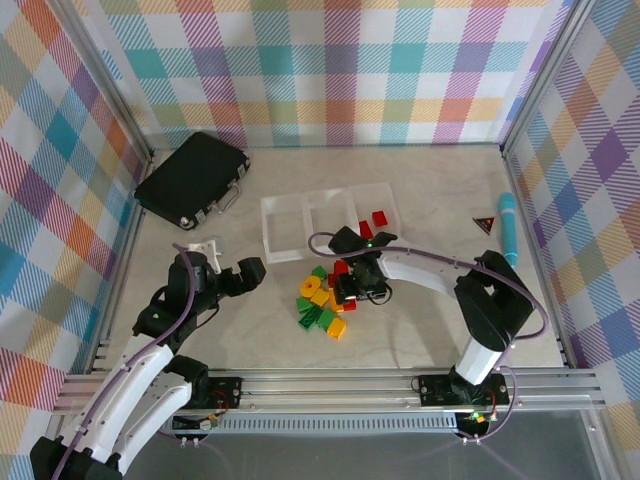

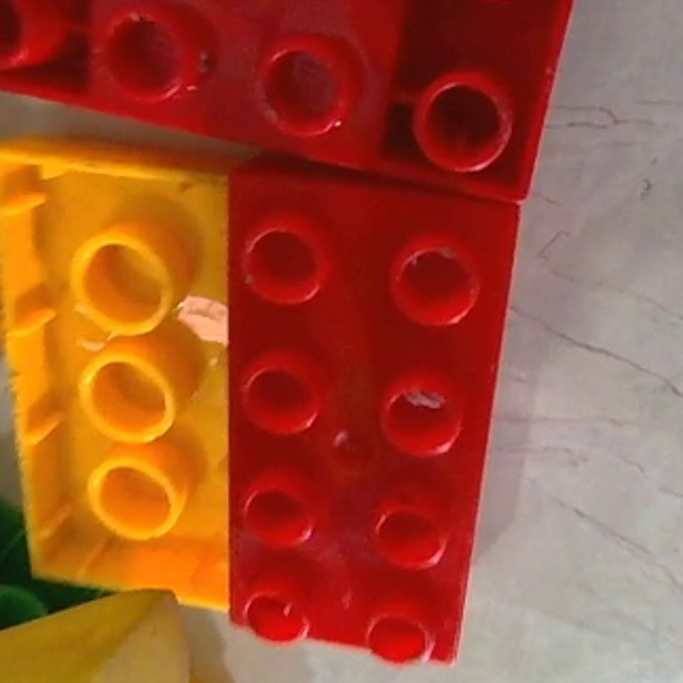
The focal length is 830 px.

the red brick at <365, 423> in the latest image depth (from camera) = 9.6 cm
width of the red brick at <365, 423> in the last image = 3.0 cm
